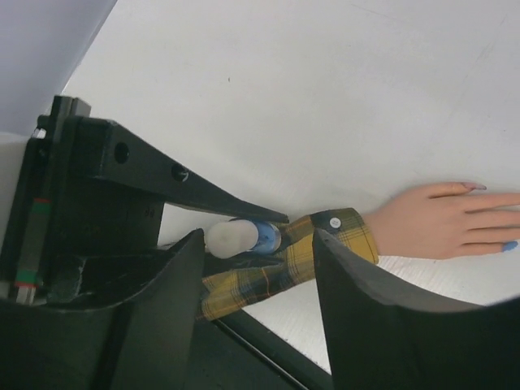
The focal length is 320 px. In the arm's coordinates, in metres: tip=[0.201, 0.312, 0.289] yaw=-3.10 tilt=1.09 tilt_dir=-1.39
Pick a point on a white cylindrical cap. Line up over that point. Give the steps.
White cylindrical cap: pixel (233, 237)
Spot straight below the gripper: (276, 241)
Gap right in the picture: about -0.013 m
Gap up in the picture: about 0.000 m
Picture right, in the arm's axes = (cos(yaw), sin(yaw)) = (cos(-3.10), sin(-3.10)) = (-0.999, -0.042)
Picture up, in the arm's axes = (-sin(yaw), cos(yaw)) = (0.042, -0.999)
Move = gap right * picture right + gap up * picture up = -0.013 * (-0.999, -0.042) + 0.000 * (0.042, -0.999) = (0.013, 0.001) m
New position = tip + move = (0.201, 0.312) + (0.013, 0.001) = (0.214, 0.313) m
Distance to move = sqrt(0.013^2 + 0.001^2) = 0.013 m
Lined up before the move (within 0.02 m)? 0.013 < 0.02, so yes
